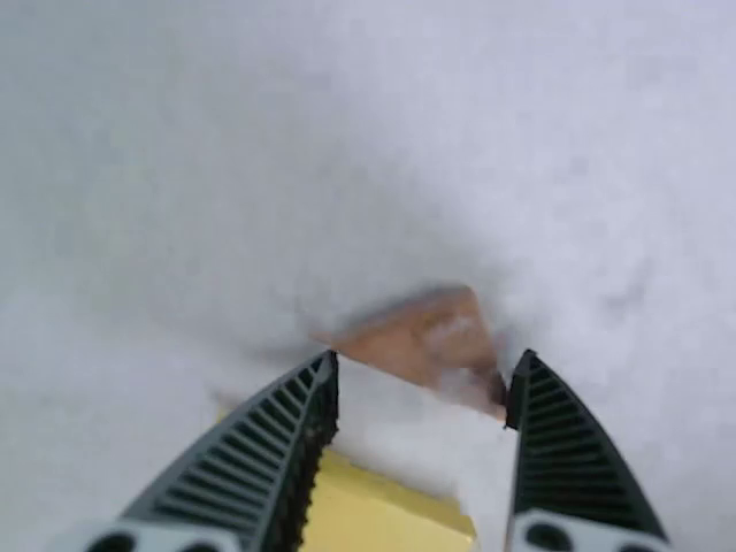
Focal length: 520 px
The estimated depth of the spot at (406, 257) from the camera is 11.4 cm.
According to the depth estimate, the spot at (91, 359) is 11.6 cm from the camera.
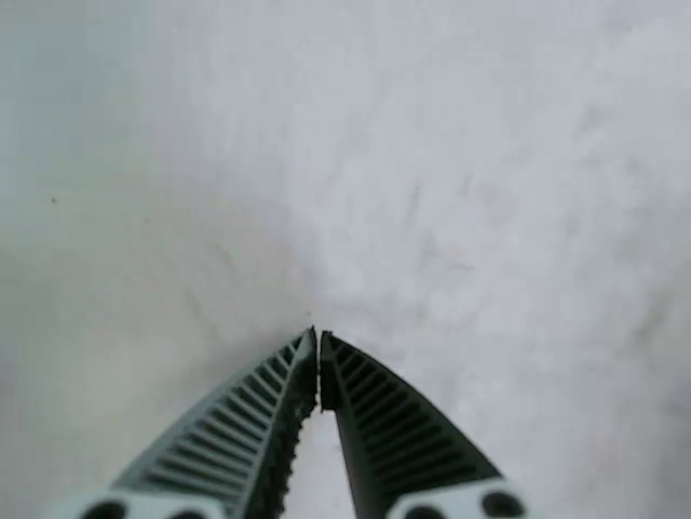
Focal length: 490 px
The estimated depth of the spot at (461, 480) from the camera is 8.1 cm.
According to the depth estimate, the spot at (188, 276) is 12.5 cm from the camera.
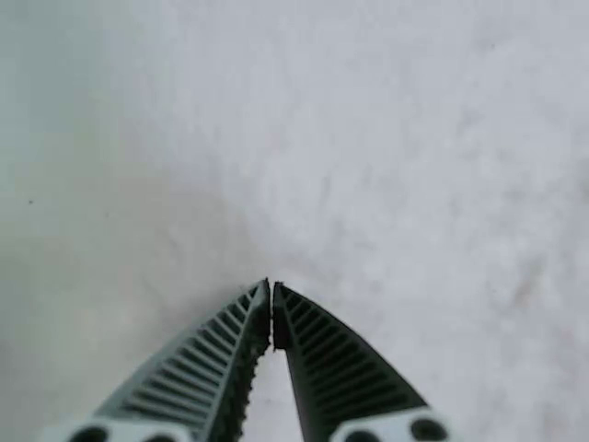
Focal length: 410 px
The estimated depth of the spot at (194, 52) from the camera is 12.1 cm.
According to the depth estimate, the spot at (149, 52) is 12.2 cm from the camera.
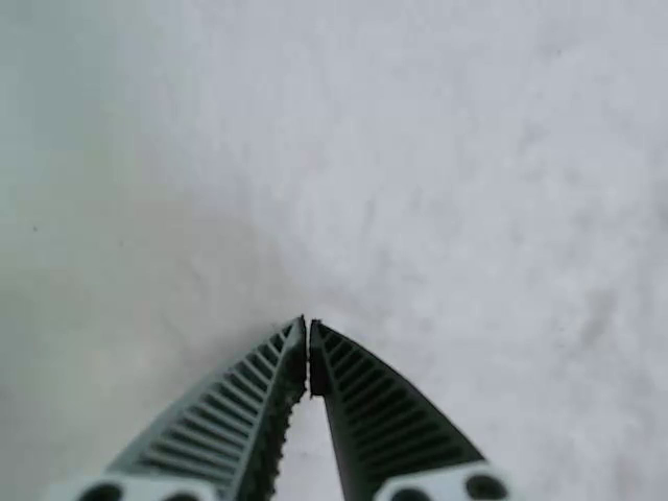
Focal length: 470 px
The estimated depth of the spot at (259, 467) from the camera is 8.2 cm.
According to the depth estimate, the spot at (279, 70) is 12.0 cm from the camera.
